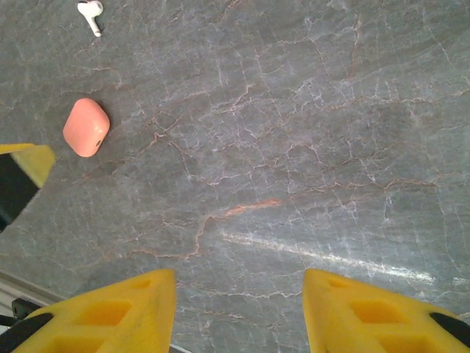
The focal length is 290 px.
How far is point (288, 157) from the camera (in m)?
0.229
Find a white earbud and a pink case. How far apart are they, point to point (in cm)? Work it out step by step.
White earbud: at (92, 12), depth ≈ 27.7 cm
Pink case: at (87, 125), depth ≈ 29.4 cm
Difference across the image ≈ 10.8 cm
Depth difference = 29.4 - 27.7 = 1.7 cm
Straight-line distance = sqrt(difference across the image^2 + depth difference^2) = sqrt(10.8^2 + 1.7^2) = 10.9 cm
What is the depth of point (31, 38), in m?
0.334
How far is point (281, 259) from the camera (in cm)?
25.0
